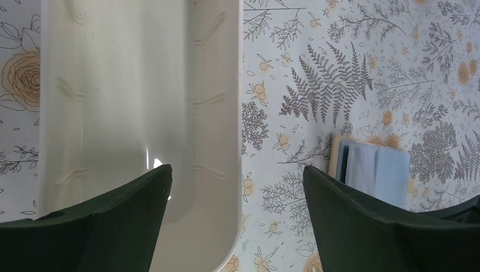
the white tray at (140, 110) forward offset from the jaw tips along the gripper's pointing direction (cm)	6.3
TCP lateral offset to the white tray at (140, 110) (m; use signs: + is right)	-0.080
